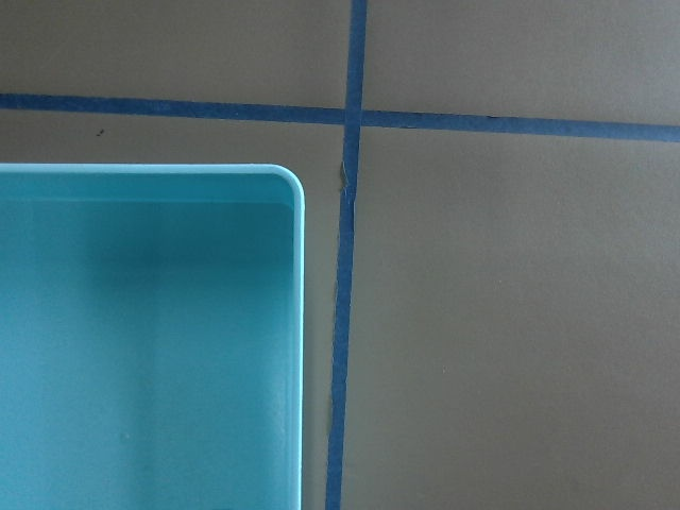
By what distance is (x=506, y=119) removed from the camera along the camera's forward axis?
0.317 meters

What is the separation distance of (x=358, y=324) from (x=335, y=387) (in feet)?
0.146

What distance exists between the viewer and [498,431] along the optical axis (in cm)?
32.7

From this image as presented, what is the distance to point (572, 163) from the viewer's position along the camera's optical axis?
319 mm

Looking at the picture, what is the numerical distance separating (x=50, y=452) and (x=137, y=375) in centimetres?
7.8

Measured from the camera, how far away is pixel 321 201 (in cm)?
31.8

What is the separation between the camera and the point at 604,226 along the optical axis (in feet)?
1.054

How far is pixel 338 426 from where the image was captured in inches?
12.81

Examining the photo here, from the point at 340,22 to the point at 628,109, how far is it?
19.4cm

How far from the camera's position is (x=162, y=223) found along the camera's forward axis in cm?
31.6

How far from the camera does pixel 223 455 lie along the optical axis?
0.322m

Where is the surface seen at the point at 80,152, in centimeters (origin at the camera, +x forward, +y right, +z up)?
(31.5, -16.8, 6.5)

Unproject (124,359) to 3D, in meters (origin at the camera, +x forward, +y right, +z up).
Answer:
(0.319, -0.141, -0.069)

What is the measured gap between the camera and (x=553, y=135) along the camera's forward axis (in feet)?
1.043

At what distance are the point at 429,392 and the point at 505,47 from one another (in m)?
0.229

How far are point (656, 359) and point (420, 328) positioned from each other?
0.159 meters

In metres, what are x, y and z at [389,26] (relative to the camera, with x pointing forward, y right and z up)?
(0.314, 0.031, 0.145)

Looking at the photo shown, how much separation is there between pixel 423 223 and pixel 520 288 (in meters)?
0.077
